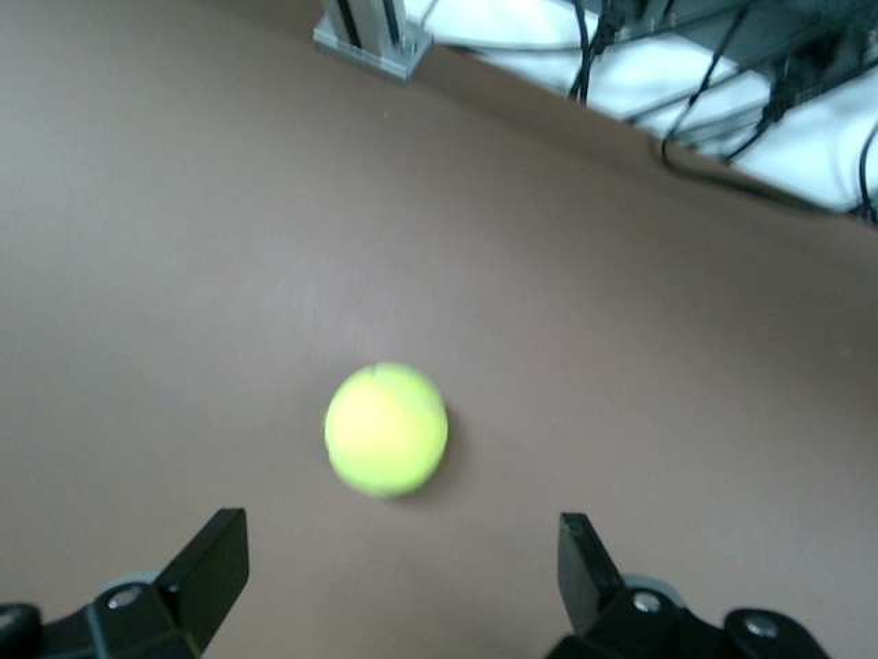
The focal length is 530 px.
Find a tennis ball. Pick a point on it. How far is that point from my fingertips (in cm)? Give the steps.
Where the fingertips would meet: pixel (407, 525), depth ~ 16.4 cm
Tennis ball: pixel (386, 429), depth ~ 26.1 cm
Forward = object depth - fingertip depth = 26.1 - 16.4 = 9.7 cm
Right of the fingertips ~ -1.7 cm
Down from the fingertips ~ -1.2 cm
Total distance = sqrt(forward**2 + right**2 + down**2) = sqrt(9.7**2 + (-1.7)**2 + (-1.2)**2) = 9.9 cm
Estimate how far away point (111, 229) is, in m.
0.35
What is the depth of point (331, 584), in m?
0.30
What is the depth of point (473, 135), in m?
0.35
